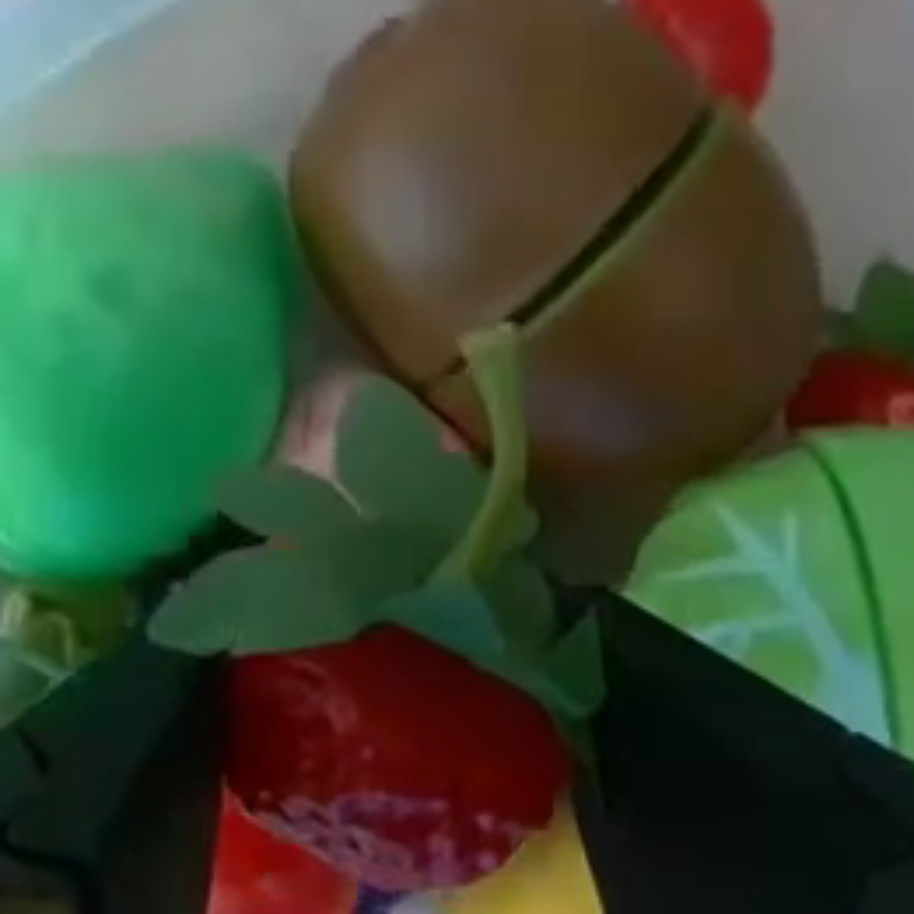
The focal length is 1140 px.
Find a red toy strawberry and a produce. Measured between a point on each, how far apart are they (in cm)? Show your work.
Red toy strawberry: at (414, 677), depth ≈ 9.2 cm
Produce: at (71, 316), depth ≈ 11.5 cm
Offset across the image ≈ 4.6 cm
Depth offset = 11.5 − 9.2 = 2.3 cm
Straight-line distance = √(offset across the image² + depth offset²) = √(4.6² + 2.3²) = 5.1 cm
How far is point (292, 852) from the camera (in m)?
0.115
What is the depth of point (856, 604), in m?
0.111
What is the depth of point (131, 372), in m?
0.118
